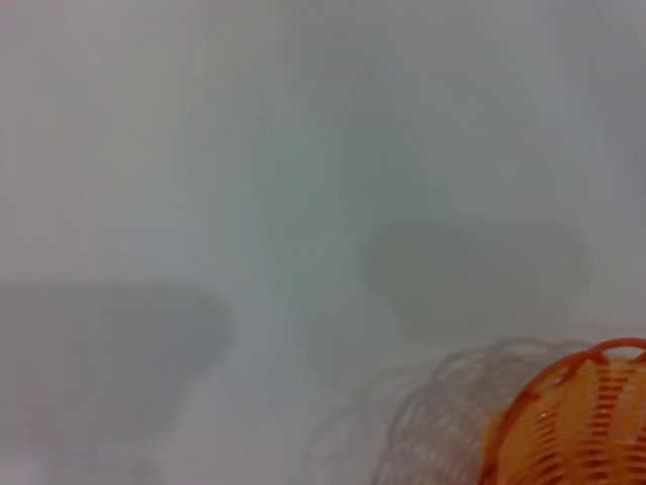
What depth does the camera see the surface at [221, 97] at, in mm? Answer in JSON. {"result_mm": 238}
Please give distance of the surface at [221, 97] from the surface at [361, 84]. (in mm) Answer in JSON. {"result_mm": 65}
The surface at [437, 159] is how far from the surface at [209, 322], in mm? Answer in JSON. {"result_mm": 125}
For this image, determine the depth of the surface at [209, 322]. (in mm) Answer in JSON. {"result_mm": 200}
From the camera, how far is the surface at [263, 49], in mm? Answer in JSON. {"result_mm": 256}
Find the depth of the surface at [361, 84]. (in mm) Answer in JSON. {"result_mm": 267}
